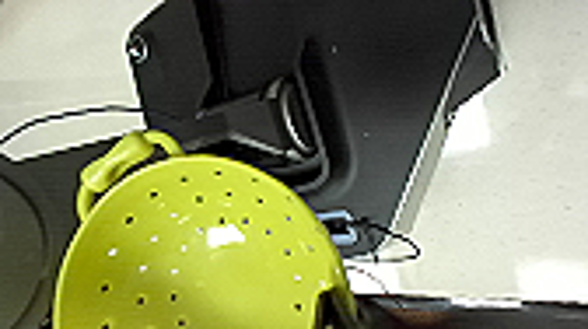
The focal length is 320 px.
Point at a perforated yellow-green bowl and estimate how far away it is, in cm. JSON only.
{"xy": [204, 250], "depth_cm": 15.9}
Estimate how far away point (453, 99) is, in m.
0.43
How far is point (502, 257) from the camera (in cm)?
69.7
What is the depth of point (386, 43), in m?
0.41
